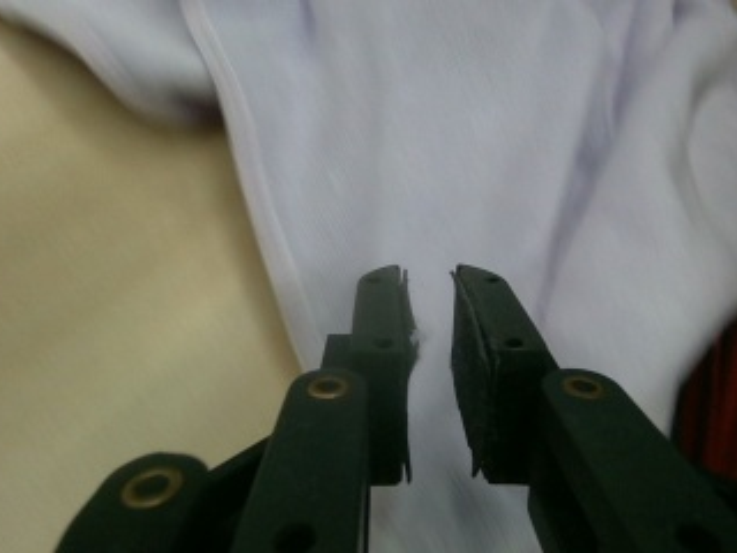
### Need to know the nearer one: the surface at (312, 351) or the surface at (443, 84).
The surface at (312, 351)

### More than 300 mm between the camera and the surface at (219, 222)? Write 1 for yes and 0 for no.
0

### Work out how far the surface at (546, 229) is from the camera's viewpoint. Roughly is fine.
About 199 mm

